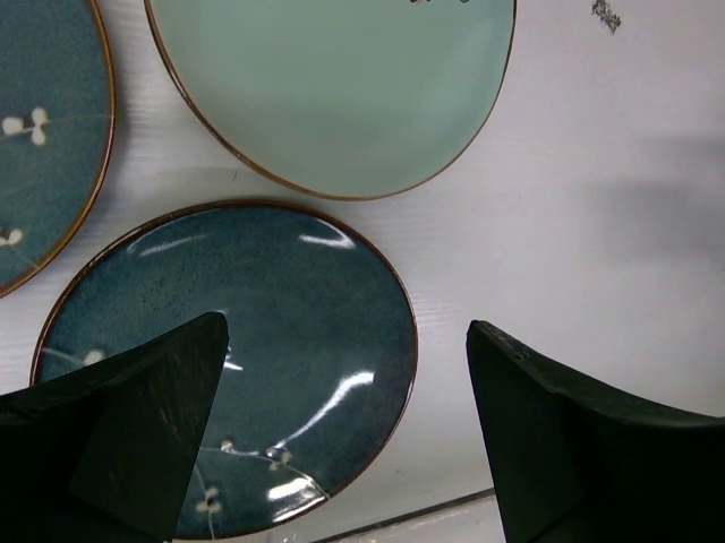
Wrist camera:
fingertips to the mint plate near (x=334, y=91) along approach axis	151 millimetres.
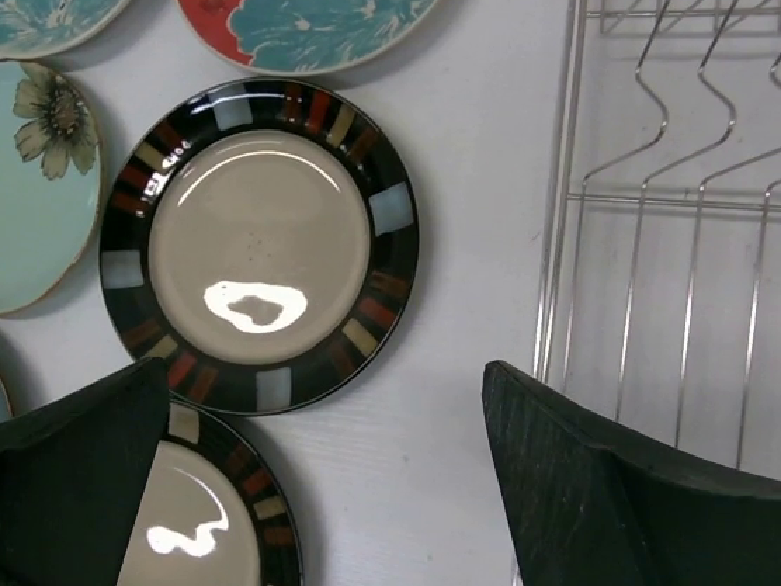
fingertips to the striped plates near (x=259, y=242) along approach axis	195 millimetres.
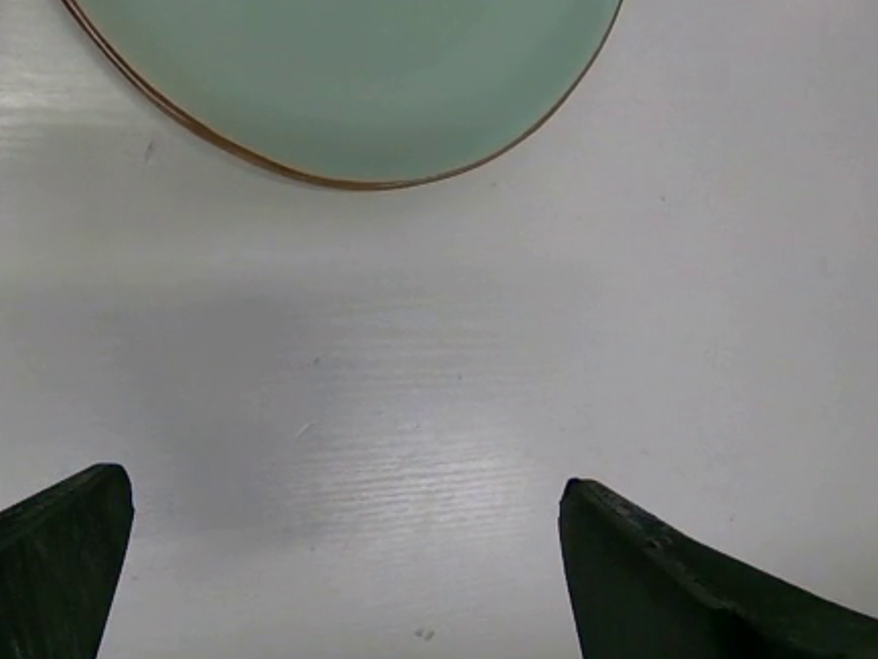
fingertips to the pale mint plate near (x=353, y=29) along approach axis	161 millimetres.
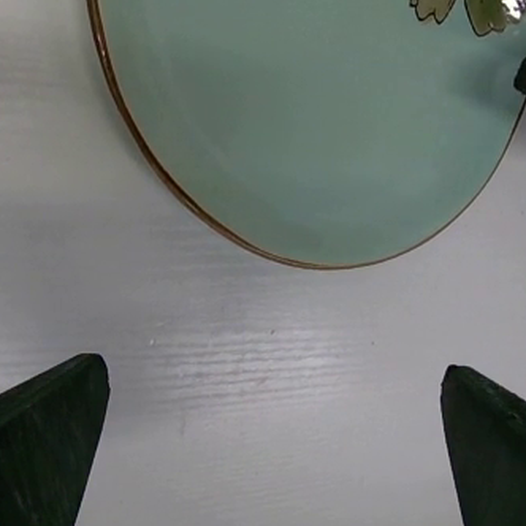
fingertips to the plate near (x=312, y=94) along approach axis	142 millimetres.
